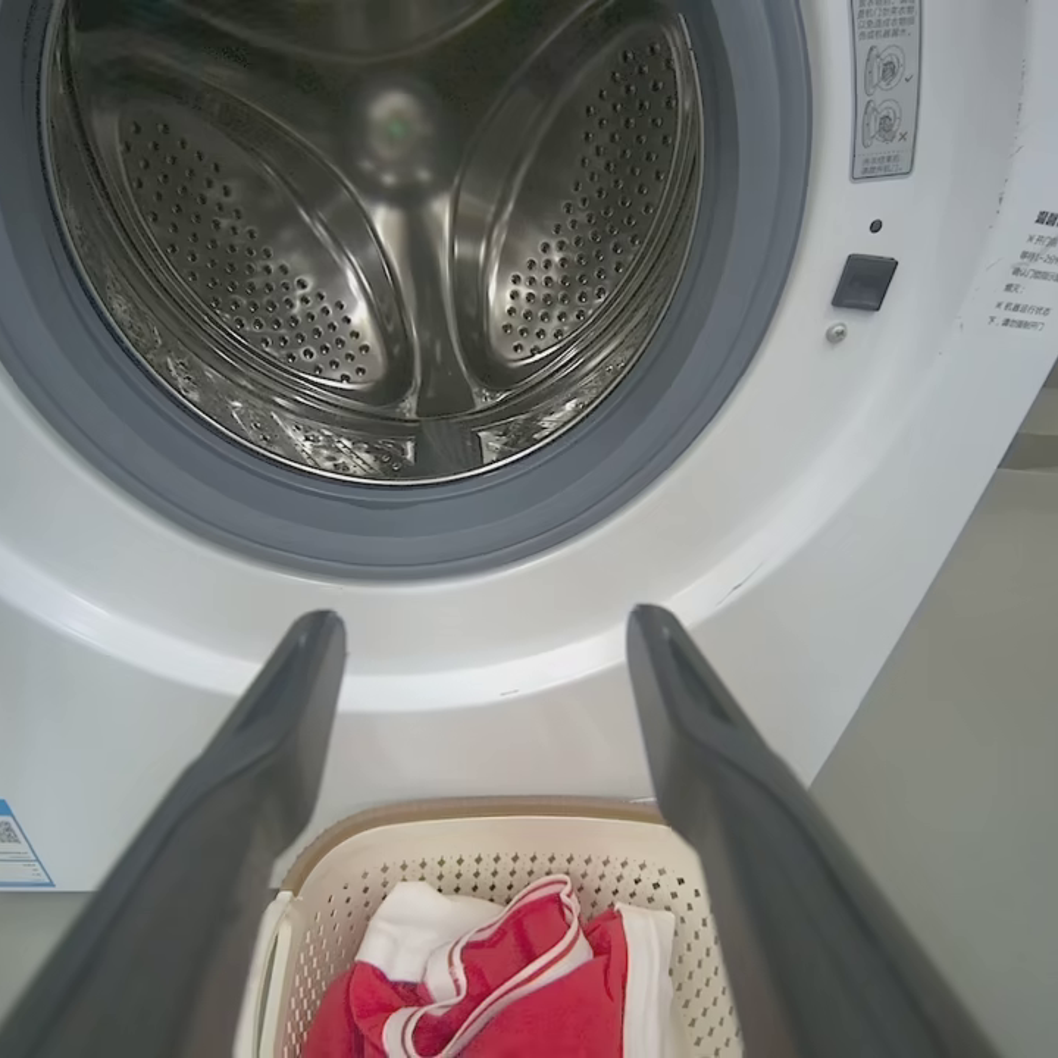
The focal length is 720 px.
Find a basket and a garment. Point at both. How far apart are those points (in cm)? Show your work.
Basket: at (473, 847), depth ≈ 47.3 cm
Garment: at (479, 979), depth ≈ 40.0 cm
Offset in the image plane ≈ 4.7 cm
Depth offset = 47.3 - 40.0 = 7.3 cm
Distance = √(offset in the image plane² + depth offset²) = √(4.7² + 7.3²) = 8.7 cm
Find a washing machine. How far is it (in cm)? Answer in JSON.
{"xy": [9, 475], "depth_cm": 32.0}
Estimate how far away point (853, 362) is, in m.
0.312
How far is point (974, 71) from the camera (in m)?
0.244
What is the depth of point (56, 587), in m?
0.357
